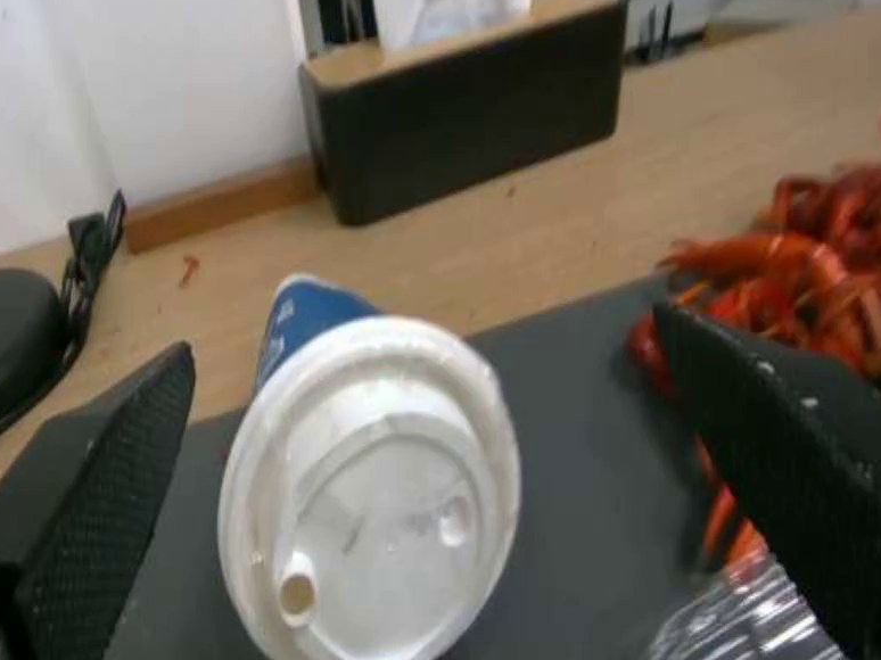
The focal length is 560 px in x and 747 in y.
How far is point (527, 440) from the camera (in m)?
0.24
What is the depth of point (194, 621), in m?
0.20
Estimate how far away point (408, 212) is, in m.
0.40
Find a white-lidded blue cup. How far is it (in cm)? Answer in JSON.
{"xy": [369, 479], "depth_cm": 14.3}
